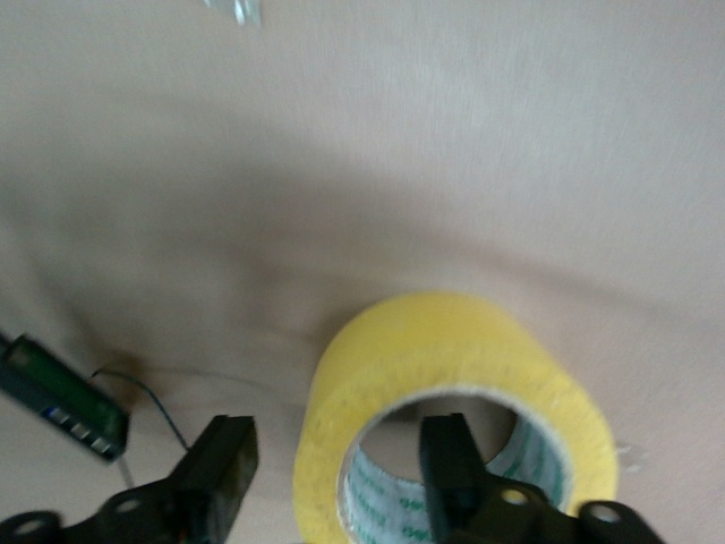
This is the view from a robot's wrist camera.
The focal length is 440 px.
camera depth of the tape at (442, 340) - 12.5 centimeters
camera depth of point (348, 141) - 16.0 centimeters
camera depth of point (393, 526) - 16.3 centimeters
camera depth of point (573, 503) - 13.6 centimeters
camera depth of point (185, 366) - 18.6 centimeters
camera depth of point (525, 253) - 17.2 centimeters
